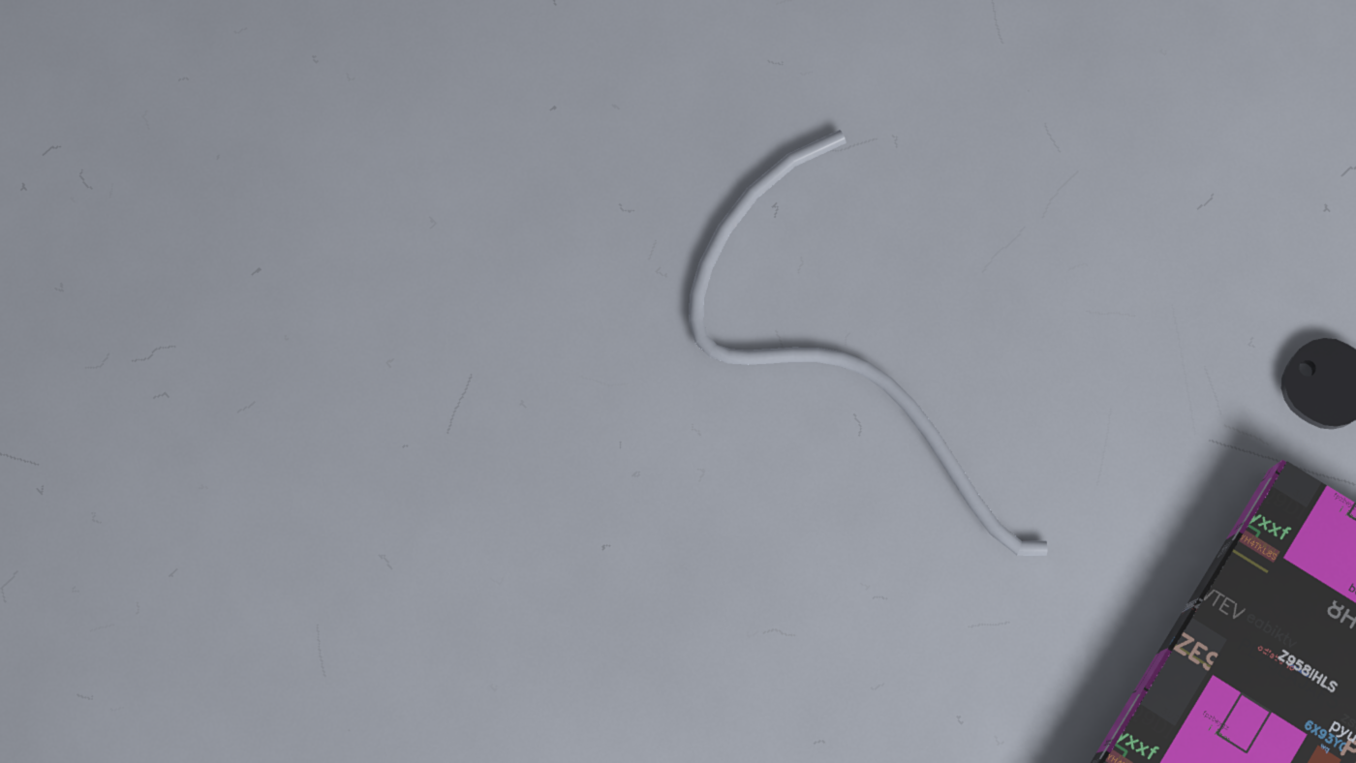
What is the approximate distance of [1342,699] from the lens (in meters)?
0.496

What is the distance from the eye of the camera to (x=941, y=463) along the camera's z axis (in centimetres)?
52.1

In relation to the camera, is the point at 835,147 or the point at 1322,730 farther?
the point at 835,147

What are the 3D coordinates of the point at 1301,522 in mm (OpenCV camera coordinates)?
(143, 32, 504)

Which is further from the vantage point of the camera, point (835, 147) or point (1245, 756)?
point (835, 147)

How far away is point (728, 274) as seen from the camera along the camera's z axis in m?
0.534

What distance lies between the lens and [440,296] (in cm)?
53.5

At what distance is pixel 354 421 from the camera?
0.528 m

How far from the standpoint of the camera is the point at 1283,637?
19.65 inches

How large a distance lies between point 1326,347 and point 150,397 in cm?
28.3

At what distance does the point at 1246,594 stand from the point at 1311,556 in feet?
0.058

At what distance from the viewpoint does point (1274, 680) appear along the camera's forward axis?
497mm

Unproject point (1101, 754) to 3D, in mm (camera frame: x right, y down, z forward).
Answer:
(96, 85, 498)

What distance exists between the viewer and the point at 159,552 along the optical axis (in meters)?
0.523

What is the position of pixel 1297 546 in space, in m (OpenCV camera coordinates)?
(0.142, 0.038, 0.503)

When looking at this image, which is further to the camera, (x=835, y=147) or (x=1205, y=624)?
(x=835, y=147)

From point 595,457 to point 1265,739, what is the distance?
167 mm

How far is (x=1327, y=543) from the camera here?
0.503 meters

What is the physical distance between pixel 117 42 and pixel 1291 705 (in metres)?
0.325

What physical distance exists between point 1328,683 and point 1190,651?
31 millimetres

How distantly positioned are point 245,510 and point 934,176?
185 millimetres
